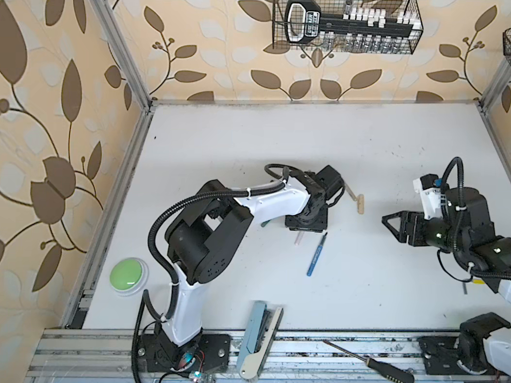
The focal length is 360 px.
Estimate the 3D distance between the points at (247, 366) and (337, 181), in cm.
41.2
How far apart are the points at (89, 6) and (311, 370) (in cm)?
104.1
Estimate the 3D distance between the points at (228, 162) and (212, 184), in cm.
53.8
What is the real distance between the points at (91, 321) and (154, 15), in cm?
79.2
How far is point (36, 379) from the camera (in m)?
0.728
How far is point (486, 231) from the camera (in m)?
0.617
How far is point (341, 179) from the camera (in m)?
0.793
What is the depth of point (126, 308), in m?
0.819
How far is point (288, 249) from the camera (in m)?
0.901
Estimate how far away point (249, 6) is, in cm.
98.9
